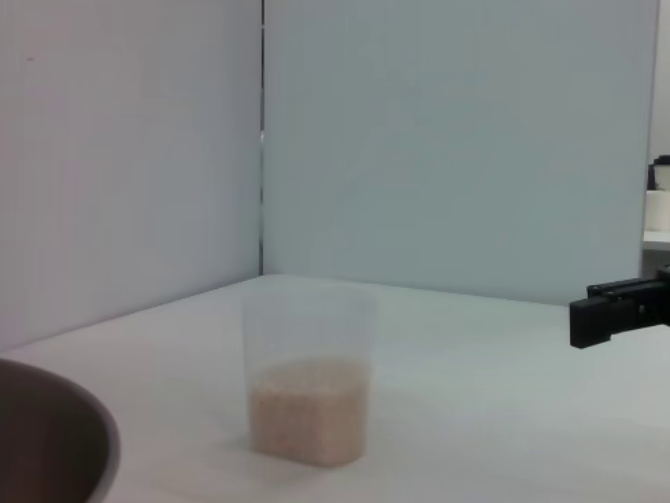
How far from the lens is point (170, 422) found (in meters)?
0.472

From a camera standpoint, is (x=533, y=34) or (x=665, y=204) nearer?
(x=533, y=34)

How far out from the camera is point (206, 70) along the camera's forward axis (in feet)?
2.583

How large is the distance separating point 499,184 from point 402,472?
17.35 inches

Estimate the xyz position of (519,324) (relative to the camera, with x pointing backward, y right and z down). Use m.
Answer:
(-0.705, 0.157, 0.062)

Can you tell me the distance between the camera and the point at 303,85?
0.866 metres

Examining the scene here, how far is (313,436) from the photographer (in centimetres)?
40.7

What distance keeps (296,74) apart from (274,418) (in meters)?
0.530

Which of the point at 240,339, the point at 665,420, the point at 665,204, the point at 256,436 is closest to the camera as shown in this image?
the point at 256,436

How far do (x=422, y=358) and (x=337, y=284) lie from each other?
0.903ft

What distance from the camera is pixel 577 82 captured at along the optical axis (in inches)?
29.49

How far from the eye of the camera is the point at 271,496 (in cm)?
37.9

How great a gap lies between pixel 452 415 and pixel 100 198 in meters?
0.351

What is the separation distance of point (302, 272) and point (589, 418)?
1.511 feet

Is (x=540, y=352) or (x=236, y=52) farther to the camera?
(x=236, y=52)

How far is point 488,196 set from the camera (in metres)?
0.798

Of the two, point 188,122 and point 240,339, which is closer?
point 240,339

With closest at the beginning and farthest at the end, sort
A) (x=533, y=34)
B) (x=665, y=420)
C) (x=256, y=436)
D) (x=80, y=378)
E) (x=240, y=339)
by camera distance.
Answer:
(x=256, y=436) < (x=665, y=420) < (x=80, y=378) < (x=240, y=339) < (x=533, y=34)

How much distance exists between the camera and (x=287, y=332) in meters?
0.393

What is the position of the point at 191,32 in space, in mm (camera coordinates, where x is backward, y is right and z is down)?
(-763, -131, -200)

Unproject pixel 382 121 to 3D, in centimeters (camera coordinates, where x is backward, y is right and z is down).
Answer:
(-83.4, 4.8, -13.1)

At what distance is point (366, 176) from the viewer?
84.9 cm

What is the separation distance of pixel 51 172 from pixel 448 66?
379 millimetres
